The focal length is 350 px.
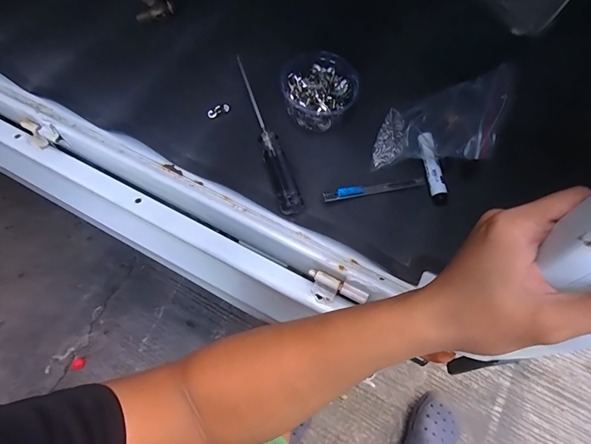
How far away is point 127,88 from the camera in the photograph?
0.508 meters

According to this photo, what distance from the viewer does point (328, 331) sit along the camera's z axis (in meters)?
0.283

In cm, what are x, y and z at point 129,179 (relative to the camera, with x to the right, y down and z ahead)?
(-21.9, -5.6, 48.1)

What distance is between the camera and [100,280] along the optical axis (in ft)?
3.676

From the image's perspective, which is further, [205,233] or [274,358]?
[205,233]

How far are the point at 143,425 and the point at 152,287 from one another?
977 millimetres

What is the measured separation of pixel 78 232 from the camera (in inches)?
46.34

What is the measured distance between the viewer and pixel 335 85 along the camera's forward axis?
432 mm

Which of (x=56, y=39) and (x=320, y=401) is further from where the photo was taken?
(x=56, y=39)

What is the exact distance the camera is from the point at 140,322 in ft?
3.659

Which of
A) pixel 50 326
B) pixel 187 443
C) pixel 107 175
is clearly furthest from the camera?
pixel 50 326

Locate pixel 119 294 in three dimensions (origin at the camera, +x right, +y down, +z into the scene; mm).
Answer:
(-557, 230, 1154)

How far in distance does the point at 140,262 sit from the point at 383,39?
0.999m

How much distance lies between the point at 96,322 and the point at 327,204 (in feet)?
3.333

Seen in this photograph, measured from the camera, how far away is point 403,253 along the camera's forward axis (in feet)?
1.261

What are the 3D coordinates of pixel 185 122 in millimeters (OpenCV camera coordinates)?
(-154, -141, 508)

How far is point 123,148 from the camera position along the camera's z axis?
44.7 cm

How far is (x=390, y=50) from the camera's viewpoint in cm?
56.6

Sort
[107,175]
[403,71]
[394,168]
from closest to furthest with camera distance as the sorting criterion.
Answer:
[394,168] < [107,175] < [403,71]

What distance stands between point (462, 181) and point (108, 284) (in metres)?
1.083

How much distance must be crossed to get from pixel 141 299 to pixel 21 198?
1.598 ft

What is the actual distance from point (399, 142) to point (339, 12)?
251 mm

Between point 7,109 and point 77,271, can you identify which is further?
point 77,271
